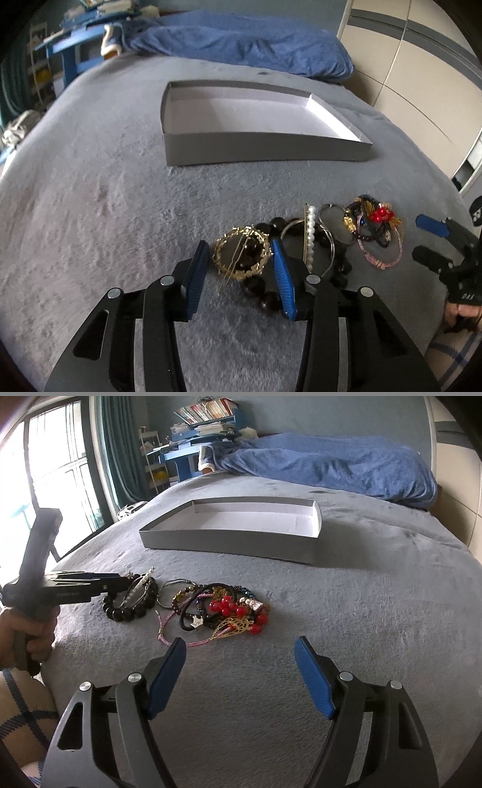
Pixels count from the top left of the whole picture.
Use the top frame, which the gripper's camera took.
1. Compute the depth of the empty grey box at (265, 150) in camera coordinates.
18.1 centimetres
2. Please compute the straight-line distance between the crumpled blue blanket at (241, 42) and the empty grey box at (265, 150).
88.3 centimetres
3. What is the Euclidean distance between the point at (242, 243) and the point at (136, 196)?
9.6 centimetres
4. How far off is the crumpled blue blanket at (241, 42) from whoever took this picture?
67.7 centimetres
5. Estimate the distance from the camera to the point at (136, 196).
13.9 centimetres
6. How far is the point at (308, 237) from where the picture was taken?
12.6 centimetres
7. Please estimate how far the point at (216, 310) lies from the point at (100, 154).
19.6 centimetres
